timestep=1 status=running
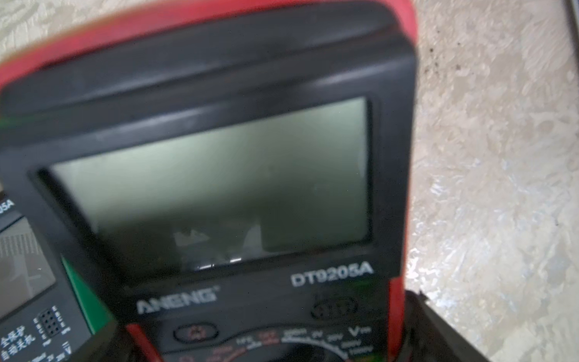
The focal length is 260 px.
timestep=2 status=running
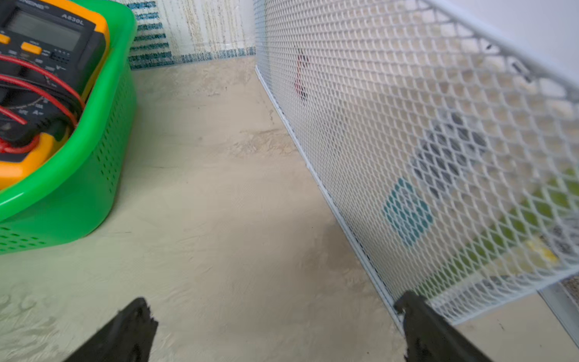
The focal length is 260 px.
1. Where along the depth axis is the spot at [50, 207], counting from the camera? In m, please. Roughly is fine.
0.17 m
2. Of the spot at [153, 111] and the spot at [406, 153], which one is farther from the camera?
The spot at [153, 111]
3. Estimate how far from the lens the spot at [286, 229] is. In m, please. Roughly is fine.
0.23 m
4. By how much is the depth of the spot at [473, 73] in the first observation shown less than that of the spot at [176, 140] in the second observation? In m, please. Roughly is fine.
0.15 m
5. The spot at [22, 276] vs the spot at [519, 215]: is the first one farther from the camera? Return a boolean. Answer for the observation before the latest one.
False
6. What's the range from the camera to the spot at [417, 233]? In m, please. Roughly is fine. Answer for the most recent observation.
0.14 m
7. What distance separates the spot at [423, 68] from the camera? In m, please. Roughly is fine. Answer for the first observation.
0.14 m
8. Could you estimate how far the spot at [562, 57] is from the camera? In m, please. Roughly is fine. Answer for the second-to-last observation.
0.14 m
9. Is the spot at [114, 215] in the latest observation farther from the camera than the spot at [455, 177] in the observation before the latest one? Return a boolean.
True
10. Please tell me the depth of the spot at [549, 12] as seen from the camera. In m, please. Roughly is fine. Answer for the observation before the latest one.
0.14 m
